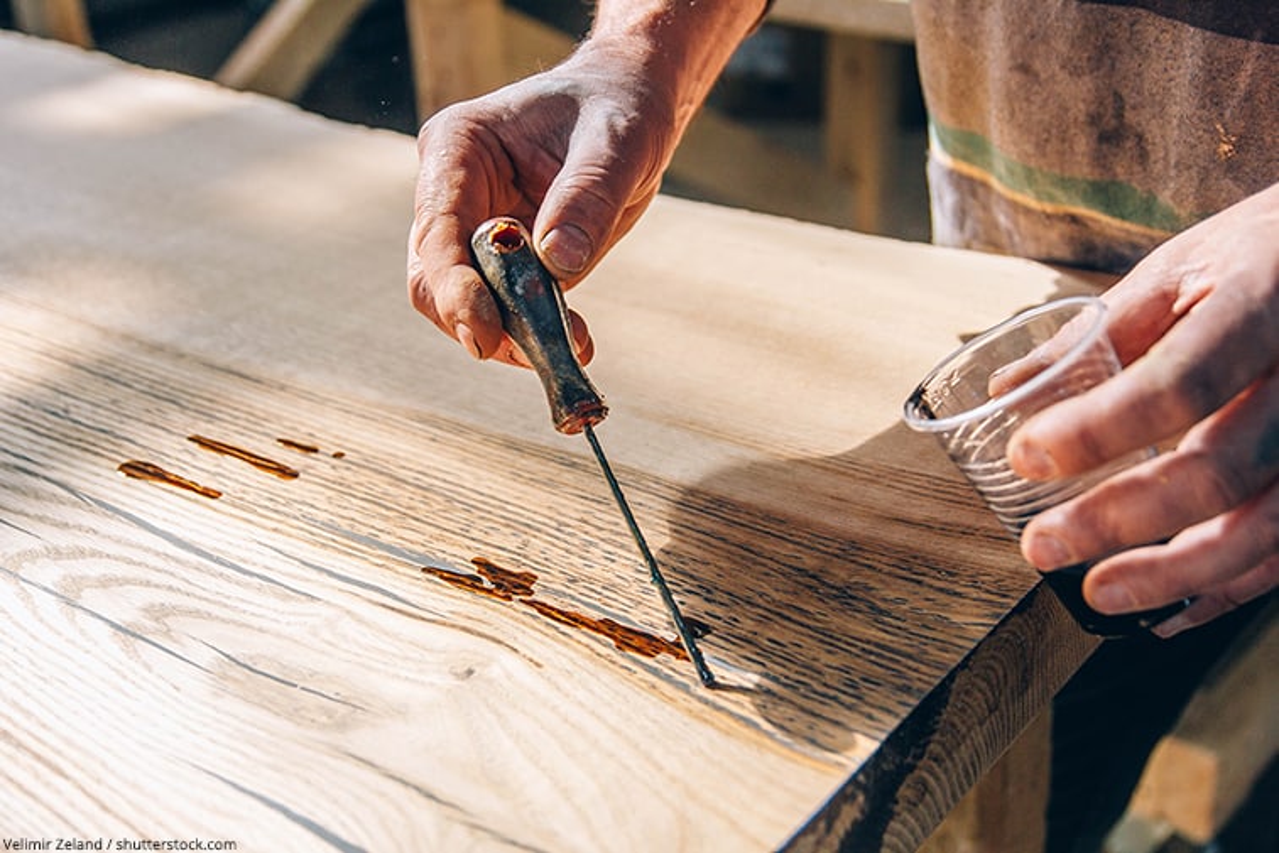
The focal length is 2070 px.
**What's the clear plastic cup @ (1006, 404)'s width? Give it in metres. Number only.**
0.07

**Please estimate the real-world length of the clear plastic cup @ (1006, 404), taking its longest visible dimension. Give it in metres. Number only.**
0.10

**Length of the cup rim (longest side)? Give it in metres. Number only.**
0.07

